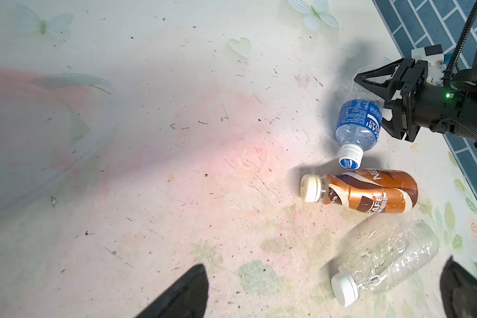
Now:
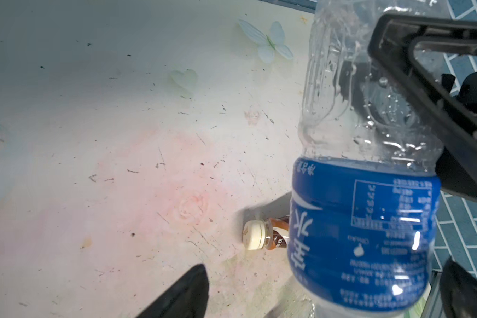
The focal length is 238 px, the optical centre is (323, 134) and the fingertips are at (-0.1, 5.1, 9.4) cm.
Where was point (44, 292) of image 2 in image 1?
[143, 212]
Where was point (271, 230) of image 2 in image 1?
[327, 186]
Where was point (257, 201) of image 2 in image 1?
[311, 157]
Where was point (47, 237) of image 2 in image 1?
[142, 170]
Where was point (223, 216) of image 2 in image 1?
[281, 167]
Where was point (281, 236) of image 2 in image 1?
[336, 193]
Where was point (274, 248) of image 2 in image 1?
[329, 203]
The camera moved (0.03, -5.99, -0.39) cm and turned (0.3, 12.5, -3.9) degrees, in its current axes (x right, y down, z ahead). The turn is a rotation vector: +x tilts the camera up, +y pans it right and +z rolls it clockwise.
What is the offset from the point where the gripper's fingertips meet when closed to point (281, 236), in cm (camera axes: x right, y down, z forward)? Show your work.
In image 1: (336, 193)
Lens distortion: small, but non-square pixels can throw off triangulation
Estimated depth: about 30.9 cm
Right of the camera: about -5.4 cm
Down from the camera: about 12.2 cm
From the fingertips = (right, down, depth) - fingertips = (-5.4, 12.2, 30.9) - (-0.1, 5.1, 9.4) = (-5.3, 7.1, 21.5) cm
Between the fingers? no
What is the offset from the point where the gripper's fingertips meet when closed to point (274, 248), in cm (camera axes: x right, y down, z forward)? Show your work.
In image 1: (329, 203)
Lens distortion: small
Corrected for the turn = (329, 203) rotated by (-0.3, -12.5, 3.9) degrees = (272, 204)
Disparity in y = 204 - 248 = -44 px
Pixels from centre = 204 - 134 = 70 px
Depth = (focal length * move down - pixels from centre * move ahead) / disparity = (238 * (-5.99) - 70 * (-0.39)) / (-44) = (-1425.62 - (-27.3)) / (-44) = -1398.32 / (-44) = 31.8 cm
Right of the camera: about -6.5 cm
Down from the camera: about 14.1 cm
From the fingertips = (right, down, depth) - fingertips = (-6.5, 14.1, 31.8) - (-0.1, 5.1, 9.4) = (-6.4, 9.0, 22.4) cm
Between the fingers? no
